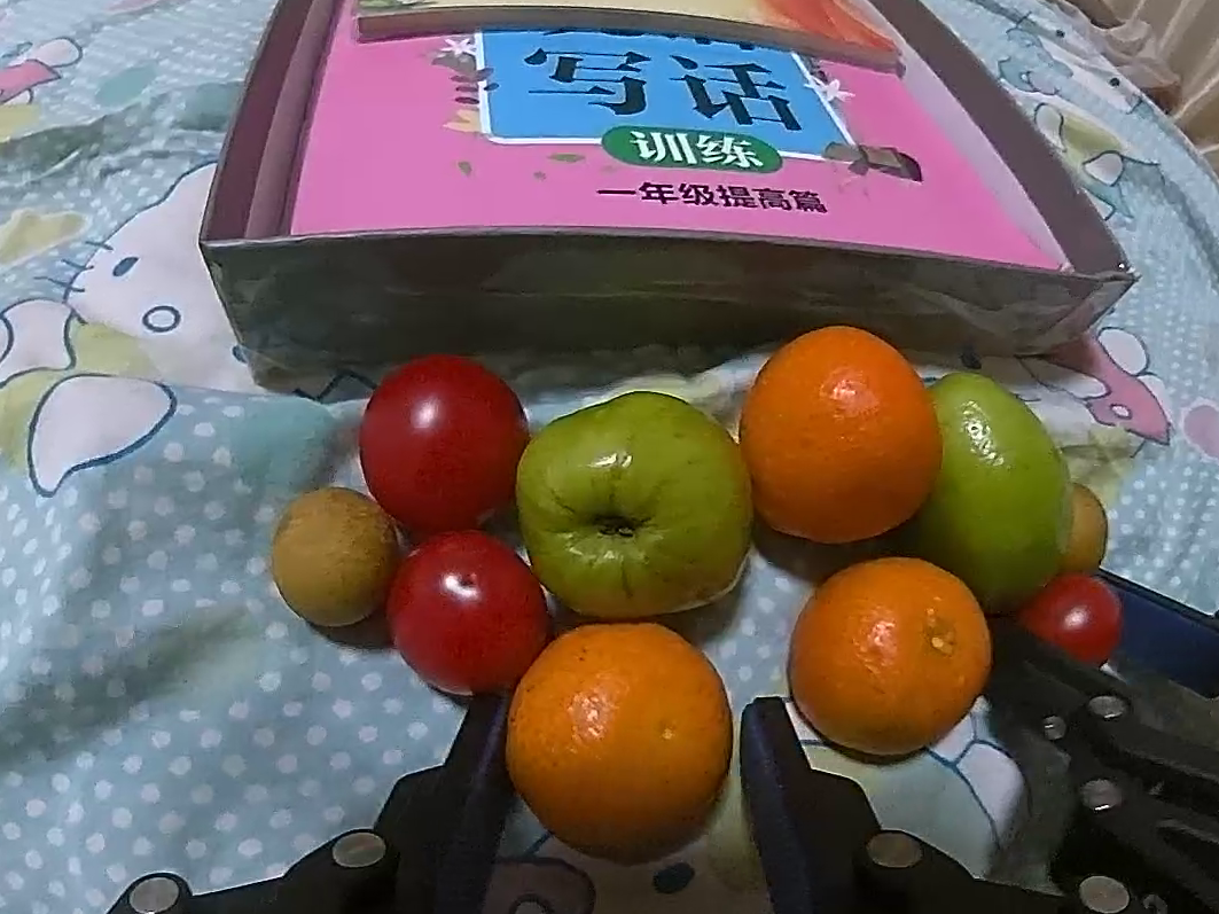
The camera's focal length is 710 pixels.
If a person described the red tomato at column 467, row 610 as being to the left of the small orange fruit at column 888, row 647 here, did they make an error?
no
If I tell you to grab whichever is farther left in the image, which do you take, the small orange fruit at column 888, row 647 or the green apple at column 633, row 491?
the green apple
